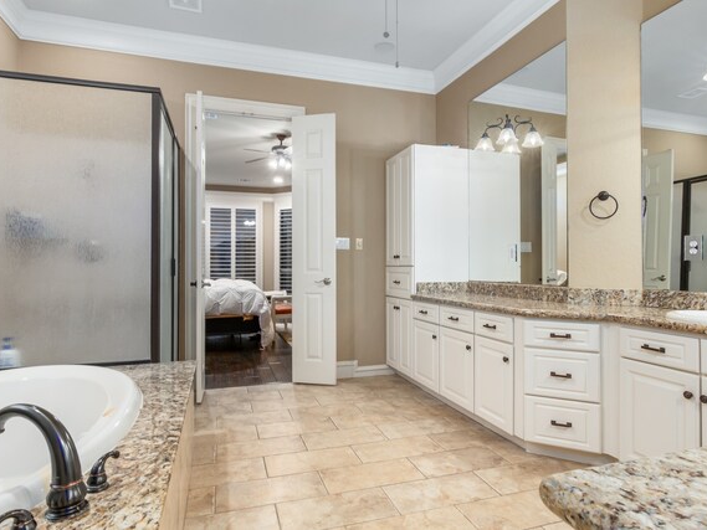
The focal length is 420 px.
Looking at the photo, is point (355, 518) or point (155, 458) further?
point (355, 518)

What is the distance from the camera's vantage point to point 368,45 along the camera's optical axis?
3.63m

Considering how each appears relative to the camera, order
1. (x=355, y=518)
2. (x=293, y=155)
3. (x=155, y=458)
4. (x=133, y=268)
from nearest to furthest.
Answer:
1. (x=155, y=458)
2. (x=355, y=518)
3. (x=133, y=268)
4. (x=293, y=155)

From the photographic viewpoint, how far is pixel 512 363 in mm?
2369

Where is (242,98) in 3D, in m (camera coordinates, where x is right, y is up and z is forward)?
(-0.95, 1.44, 3.69)

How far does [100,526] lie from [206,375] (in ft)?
11.4

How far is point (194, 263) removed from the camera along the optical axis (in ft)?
11.1

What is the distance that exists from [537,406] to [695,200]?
1356 mm

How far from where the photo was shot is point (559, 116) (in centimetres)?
279

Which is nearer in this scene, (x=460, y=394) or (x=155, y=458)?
(x=155, y=458)

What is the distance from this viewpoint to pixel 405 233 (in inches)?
145

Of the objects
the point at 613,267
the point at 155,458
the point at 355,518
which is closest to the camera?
the point at 155,458

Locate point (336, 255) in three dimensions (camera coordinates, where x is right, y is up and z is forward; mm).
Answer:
(-153, 90, 3809)

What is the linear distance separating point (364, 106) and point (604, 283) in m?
2.62

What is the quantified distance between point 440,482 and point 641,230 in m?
1.79

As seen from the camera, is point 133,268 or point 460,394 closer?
point 133,268

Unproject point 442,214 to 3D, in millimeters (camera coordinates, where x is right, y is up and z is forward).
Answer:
(771, 438, 3630)

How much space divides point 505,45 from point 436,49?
63cm

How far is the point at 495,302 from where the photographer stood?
281 cm

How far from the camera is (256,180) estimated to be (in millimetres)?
8459

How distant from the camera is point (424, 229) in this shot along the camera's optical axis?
3.58 metres

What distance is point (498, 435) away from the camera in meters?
2.61

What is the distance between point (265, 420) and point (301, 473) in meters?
0.81
